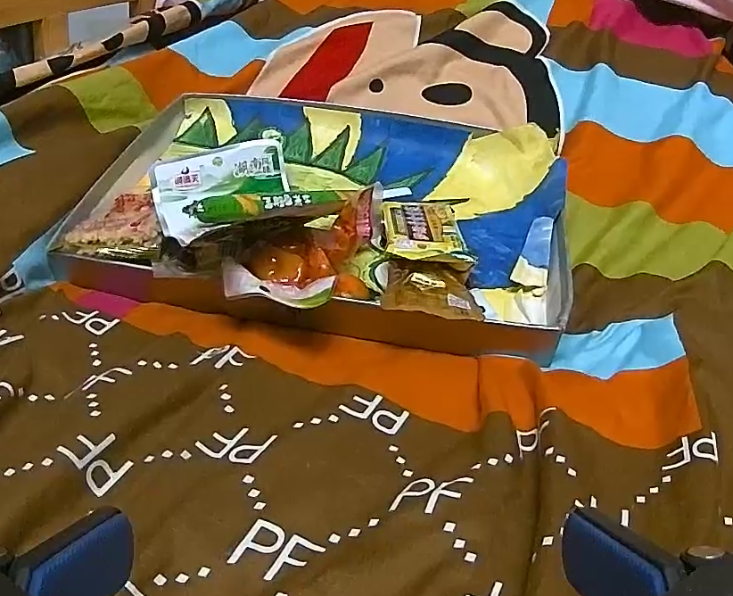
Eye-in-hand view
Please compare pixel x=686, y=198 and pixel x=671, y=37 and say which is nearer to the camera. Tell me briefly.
Looks like pixel x=686, y=198.
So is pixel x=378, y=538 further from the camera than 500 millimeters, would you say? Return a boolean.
false
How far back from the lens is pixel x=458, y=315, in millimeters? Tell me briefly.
385 millimeters, roughly.
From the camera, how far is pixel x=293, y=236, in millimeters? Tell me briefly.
Maybe 415 millimeters.
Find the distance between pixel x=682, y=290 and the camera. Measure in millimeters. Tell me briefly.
The camera is 426 millimeters from pixel x=682, y=290.
